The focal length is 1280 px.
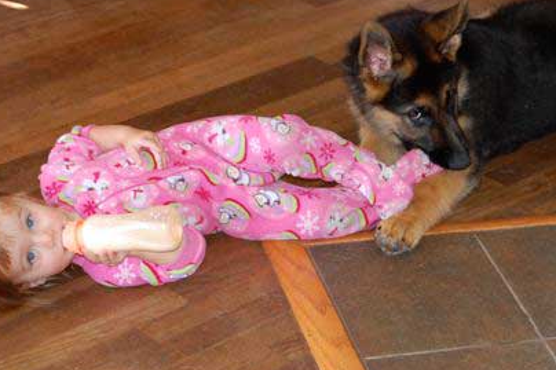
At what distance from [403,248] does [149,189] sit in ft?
1.88

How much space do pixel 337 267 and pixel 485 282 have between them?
0.32 metres

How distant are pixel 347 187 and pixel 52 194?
682 millimetres

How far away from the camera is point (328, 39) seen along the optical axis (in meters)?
3.84

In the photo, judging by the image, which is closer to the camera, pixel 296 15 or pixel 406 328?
pixel 406 328

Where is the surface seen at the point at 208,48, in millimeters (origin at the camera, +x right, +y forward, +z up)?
(-207, 3814, 405)

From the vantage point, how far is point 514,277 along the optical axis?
274 centimetres

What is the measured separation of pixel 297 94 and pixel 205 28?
1.81 ft

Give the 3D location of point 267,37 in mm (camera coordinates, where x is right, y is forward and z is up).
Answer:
(-31, 3861, 445)

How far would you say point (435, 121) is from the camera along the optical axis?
296 cm

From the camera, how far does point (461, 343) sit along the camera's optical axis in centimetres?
255

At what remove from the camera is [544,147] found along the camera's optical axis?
3.28m

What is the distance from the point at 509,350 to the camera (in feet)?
8.28

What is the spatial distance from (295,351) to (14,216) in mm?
630

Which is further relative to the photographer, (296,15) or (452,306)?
(296,15)

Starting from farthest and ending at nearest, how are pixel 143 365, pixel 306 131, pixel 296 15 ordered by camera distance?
pixel 296 15
pixel 306 131
pixel 143 365

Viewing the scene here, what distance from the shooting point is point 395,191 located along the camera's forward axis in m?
2.97

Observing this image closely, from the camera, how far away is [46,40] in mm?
3904

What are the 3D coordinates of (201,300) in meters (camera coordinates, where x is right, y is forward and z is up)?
(-0.16, 2.73, -0.24)

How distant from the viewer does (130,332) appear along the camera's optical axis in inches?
104

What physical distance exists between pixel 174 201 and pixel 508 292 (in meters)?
0.74

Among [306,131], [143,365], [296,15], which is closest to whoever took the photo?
[143,365]

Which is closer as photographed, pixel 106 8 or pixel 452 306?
pixel 452 306
